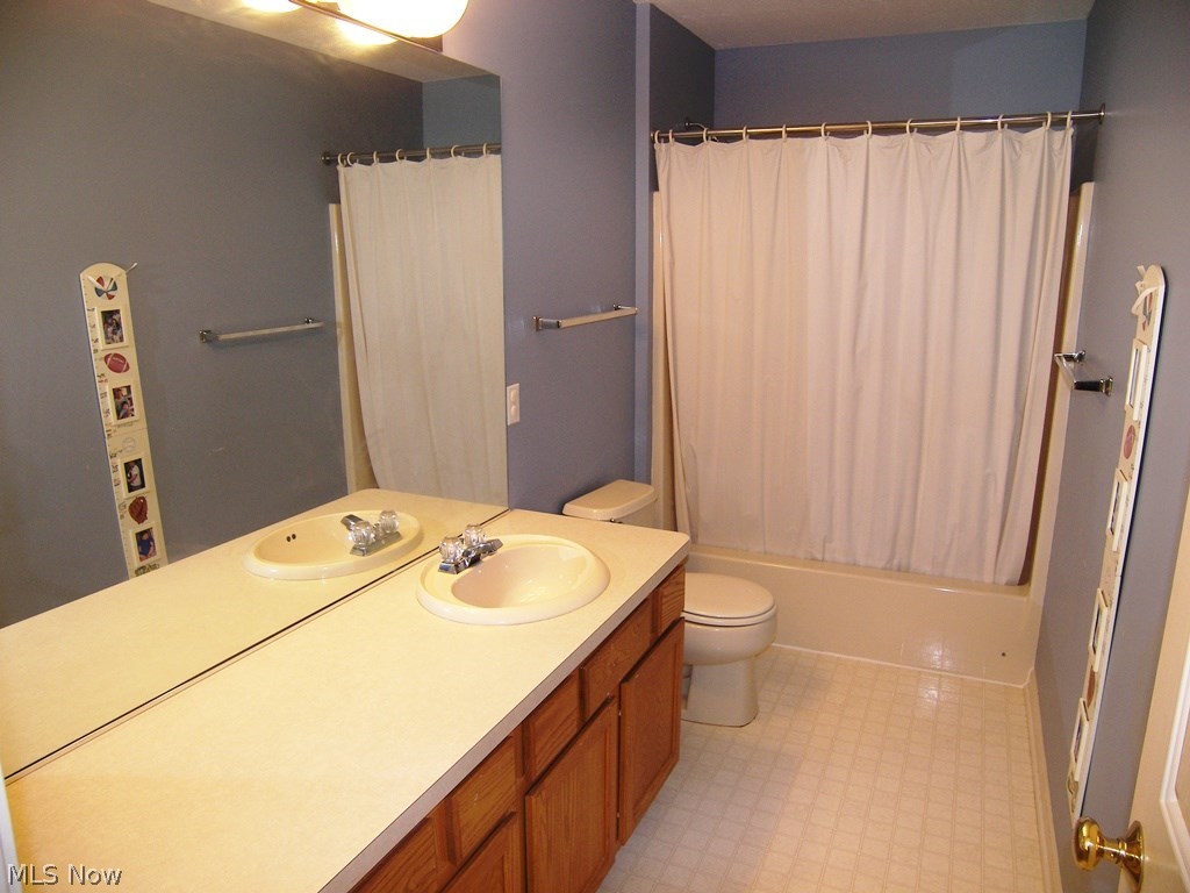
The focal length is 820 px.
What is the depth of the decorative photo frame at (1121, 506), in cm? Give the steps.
Edges: (1124, 476), (1113, 551)
Actual size ~ 16.0 cm
Apparent size = sqrt((1124 - 1113)**2 + (551 - 476)**2) = 76 px
Depth = focal length * actual size / apparent size = 820 * 16.0 / 76 = 172.6 cm
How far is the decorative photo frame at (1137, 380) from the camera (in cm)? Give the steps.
Edges: (1141, 342), (1134, 411)
Actual size ~ 14.2 cm
Apparent size = sqrt((1141 - 1134)**2 + (411 - 342)**2) = 69 px
Depth = focal length * actual size / apparent size = 820 * 14.2 / 69 = 168.8 cm
